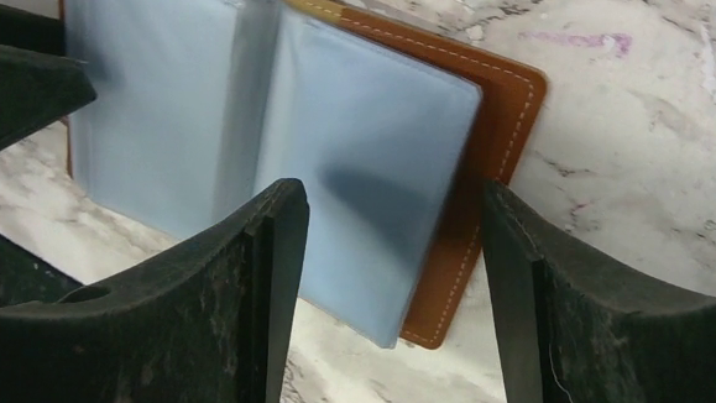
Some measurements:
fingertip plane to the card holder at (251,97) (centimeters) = 2.8
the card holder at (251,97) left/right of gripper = left
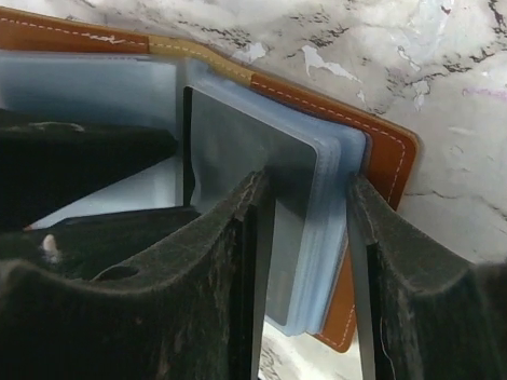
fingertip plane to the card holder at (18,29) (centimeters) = 5.0
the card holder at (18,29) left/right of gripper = left
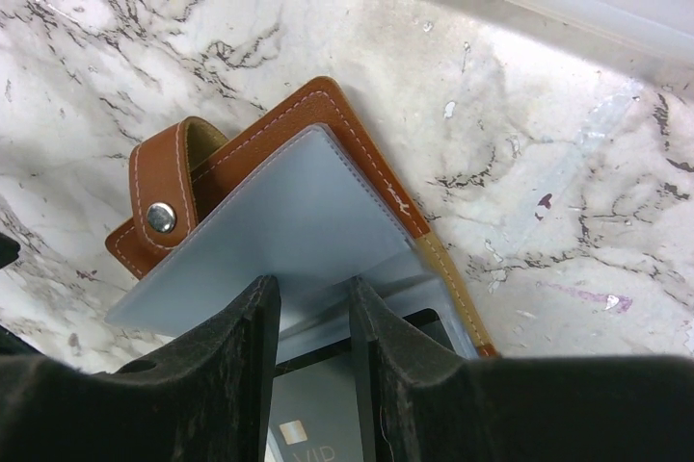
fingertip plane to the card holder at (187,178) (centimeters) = 1.1
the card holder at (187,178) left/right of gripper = left
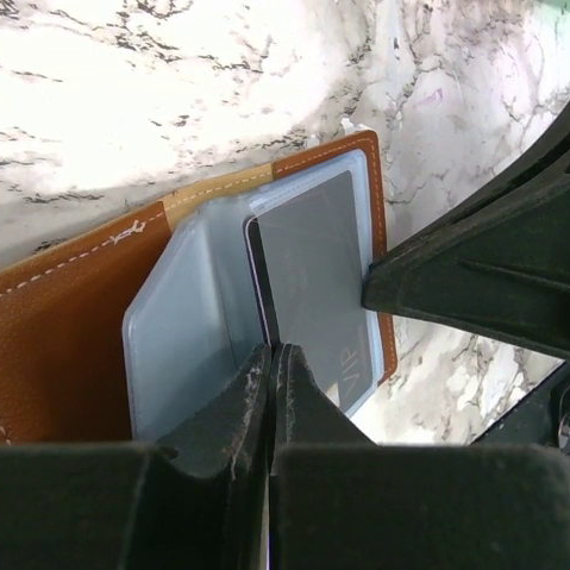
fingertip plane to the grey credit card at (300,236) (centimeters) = 2.9
